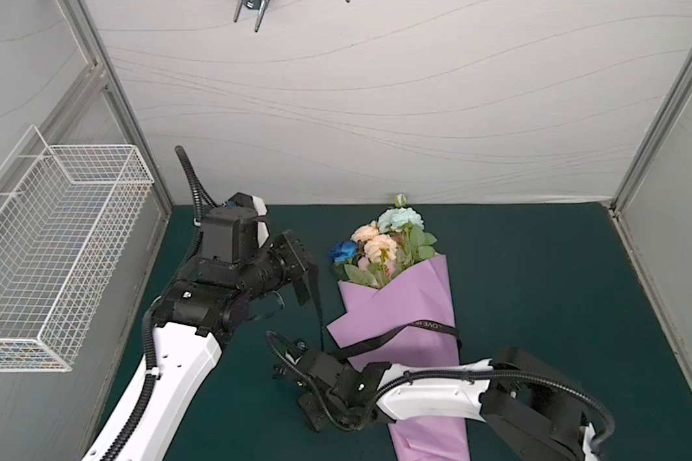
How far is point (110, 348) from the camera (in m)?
1.027
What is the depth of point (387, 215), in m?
1.130
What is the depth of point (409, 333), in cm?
95.6
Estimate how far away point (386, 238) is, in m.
1.102
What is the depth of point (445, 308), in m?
1.013
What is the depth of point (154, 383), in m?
0.457
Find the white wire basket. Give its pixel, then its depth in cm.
(51, 252), 72.7 cm
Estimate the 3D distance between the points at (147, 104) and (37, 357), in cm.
64.8
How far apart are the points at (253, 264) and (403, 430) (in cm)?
43.1
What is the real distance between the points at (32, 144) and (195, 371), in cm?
55.9
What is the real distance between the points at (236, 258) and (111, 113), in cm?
67.4
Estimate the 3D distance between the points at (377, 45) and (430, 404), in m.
0.693
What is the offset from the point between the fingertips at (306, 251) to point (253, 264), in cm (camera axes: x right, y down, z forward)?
-4.6, 1.5, -15.2
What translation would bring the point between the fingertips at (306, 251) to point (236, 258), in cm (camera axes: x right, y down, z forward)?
-5.3, 0.6, -20.7
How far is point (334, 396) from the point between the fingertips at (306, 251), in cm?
23.1
